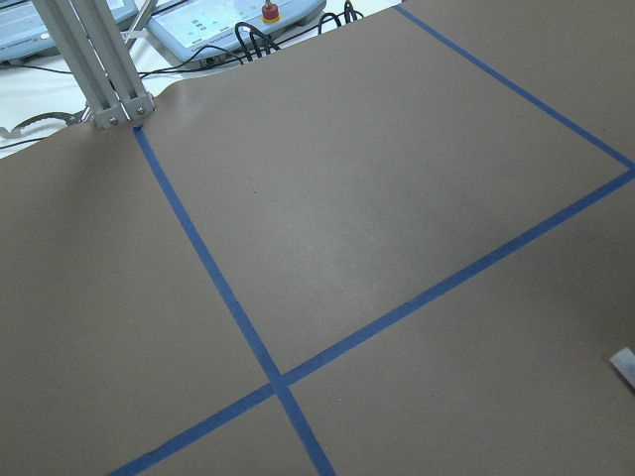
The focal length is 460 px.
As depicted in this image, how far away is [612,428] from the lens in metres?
0.31

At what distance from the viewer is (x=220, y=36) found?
0.74m

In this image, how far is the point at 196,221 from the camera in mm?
406

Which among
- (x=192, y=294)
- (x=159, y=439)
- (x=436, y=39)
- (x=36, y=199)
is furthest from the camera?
(x=436, y=39)

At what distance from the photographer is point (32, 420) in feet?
1.01

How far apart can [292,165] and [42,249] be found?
0.23m

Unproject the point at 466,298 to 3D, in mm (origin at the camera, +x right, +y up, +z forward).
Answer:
(118, -47, 365)

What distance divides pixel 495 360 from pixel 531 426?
0.159 ft

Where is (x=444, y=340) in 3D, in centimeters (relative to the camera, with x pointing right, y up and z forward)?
(9.5, -7.5, 34.5)

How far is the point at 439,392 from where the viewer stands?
1.058 ft

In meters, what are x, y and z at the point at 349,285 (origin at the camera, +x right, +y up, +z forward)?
(0.026, -0.036, 0.371)

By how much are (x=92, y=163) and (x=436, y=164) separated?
33.3 cm

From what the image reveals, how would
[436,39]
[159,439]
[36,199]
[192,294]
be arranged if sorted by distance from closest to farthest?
1. [159,439]
2. [192,294]
3. [36,199]
4. [436,39]

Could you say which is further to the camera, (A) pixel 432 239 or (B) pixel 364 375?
(A) pixel 432 239

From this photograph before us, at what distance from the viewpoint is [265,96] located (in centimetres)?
50.5

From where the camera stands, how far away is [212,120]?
482 millimetres

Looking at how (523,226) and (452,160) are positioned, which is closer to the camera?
(523,226)

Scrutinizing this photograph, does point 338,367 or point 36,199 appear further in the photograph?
point 36,199

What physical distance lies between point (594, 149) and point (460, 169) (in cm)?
14.5

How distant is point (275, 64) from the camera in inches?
21.21

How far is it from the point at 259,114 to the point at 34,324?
0.29 meters

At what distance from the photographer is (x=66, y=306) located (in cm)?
35.6

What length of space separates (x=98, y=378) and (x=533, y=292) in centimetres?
33.6
